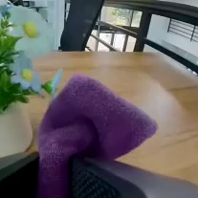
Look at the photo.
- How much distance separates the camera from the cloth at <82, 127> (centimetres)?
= 10.6
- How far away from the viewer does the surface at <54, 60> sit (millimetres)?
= 411
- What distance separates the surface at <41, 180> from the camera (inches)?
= 3.6
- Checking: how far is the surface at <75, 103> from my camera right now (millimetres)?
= 103
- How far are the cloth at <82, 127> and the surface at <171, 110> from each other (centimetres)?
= 26.1
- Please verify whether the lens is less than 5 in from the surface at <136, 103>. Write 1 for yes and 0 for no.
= 0
